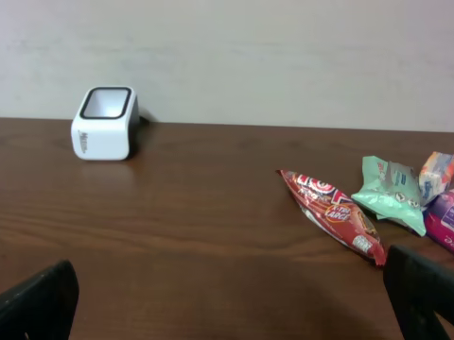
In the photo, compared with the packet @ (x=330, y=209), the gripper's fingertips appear lower.
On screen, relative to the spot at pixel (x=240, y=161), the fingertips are lower.
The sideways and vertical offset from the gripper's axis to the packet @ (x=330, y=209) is 0.12 metres right and 0.12 metres down.
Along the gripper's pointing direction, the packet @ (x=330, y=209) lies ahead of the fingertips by 0.23 metres.
